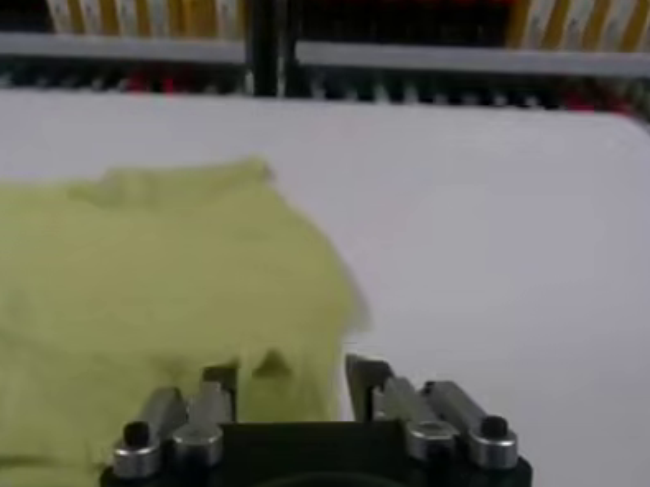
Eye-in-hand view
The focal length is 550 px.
(1) Depth to pixel (537, 402), please.
Solution: 33.3 centimeters
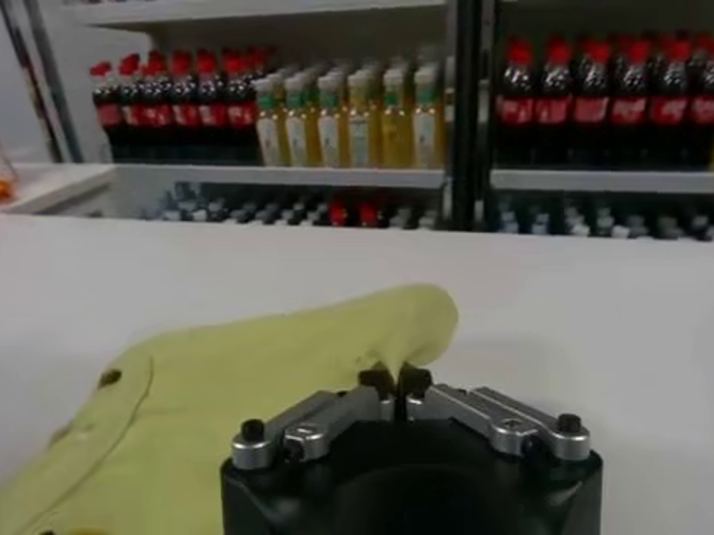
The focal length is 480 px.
(2) Depth to pixel (109, 23), please.
Solution: 116.6 centimeters
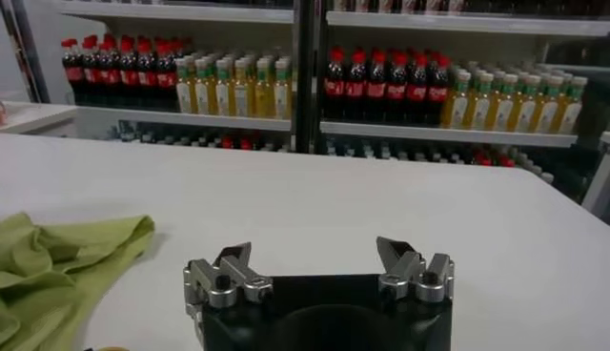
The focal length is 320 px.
(3) Depth to pixel (516, 30), please.
Solution: 96.6 centimeters
